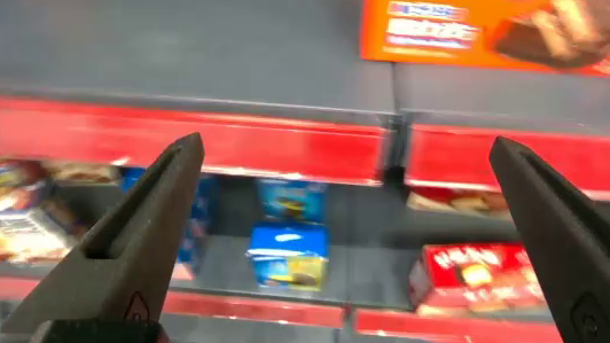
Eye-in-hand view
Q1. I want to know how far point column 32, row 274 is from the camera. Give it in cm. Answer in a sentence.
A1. The z-distance from the camera to point column 32, row 274 is 58.1 cm.

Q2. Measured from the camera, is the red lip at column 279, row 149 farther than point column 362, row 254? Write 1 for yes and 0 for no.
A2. 0

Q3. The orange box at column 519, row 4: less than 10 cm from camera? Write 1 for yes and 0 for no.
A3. 0

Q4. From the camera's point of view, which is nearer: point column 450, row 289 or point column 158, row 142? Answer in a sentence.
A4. Of point column 450, row 289 and point column 158, row 142, the camera is closer to point column 158, row 142.

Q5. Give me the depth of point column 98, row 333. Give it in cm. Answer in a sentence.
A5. As far as I can tell, point column 98, row 333 is 6.4 cm from the camera.

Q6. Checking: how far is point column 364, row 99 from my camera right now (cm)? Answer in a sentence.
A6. Point column 364, row 99 is at a depth of 23.4 cm.

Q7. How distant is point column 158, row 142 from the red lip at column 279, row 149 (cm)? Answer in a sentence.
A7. The actual distance between the red lip at column 279, row 149 and point column 158, row 142 is close to 7.6 cm.

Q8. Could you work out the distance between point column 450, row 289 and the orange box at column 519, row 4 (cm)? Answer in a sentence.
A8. Going straight from point column 450, row 289 to the orange box at column 519, row 4 covers 35.1 cm.

